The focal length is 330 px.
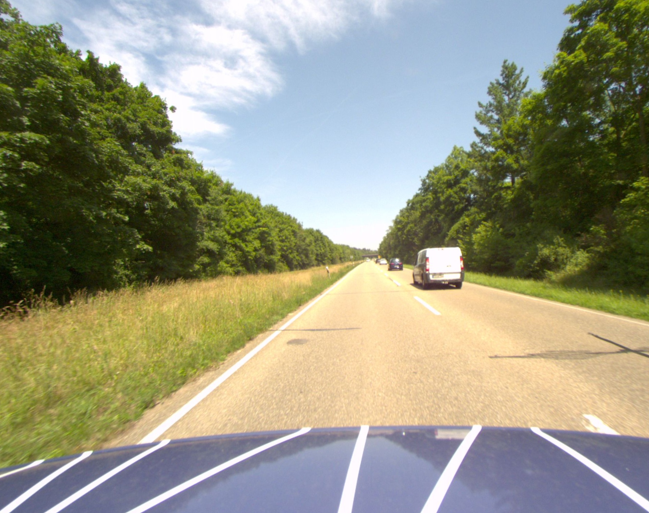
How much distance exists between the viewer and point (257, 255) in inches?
2078

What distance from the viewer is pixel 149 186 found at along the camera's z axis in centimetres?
2166

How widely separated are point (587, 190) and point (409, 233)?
174 feet

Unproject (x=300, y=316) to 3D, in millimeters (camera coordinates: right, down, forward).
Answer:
(-644, 1781, 10003)

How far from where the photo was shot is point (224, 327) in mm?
9166

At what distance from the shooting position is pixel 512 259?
23889 mm

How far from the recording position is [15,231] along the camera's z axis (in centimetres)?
1243

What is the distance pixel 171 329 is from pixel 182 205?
21992 millimetres

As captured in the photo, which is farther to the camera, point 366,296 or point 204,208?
point 204,208

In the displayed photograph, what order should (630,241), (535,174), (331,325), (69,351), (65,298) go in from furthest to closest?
(65,298)
(535,174)
(630,241)
(331,325)
(69,351)

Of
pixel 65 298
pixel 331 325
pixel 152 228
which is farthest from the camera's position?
pixel 152 228

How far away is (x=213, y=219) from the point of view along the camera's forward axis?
3622 cm

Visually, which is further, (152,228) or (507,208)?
(507,208)

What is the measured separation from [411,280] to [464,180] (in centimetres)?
2244

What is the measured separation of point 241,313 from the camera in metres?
10.8

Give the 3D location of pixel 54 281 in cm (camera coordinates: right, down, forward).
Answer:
(-1080, 103, 1498)

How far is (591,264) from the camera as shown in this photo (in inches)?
575

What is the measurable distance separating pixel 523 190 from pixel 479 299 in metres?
17.2

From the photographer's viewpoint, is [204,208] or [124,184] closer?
[124,184]

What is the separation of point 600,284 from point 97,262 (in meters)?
22.0

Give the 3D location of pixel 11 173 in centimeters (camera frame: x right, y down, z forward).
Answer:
(-1108, -297, 1351)

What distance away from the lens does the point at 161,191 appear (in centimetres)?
2318

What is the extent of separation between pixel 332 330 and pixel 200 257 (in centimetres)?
2974
